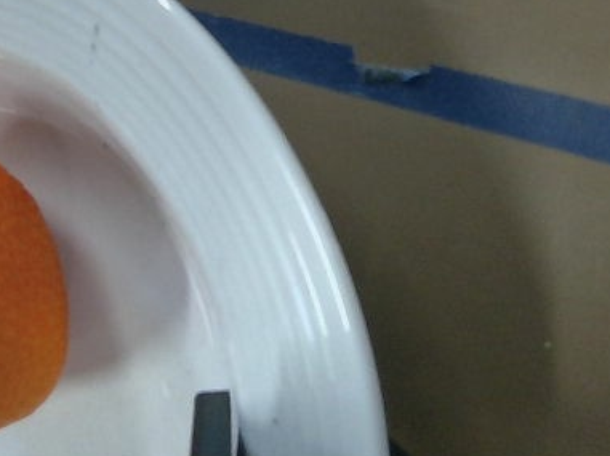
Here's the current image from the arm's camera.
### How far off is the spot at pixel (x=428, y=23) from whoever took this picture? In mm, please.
145 mm.

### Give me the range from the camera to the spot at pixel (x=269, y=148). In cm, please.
12 cm.

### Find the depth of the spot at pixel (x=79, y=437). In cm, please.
19 cm.

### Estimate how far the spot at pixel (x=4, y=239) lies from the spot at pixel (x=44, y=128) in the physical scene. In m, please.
0.03 m.

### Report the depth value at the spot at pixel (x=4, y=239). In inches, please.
6 in.

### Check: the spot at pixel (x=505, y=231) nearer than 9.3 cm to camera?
No.

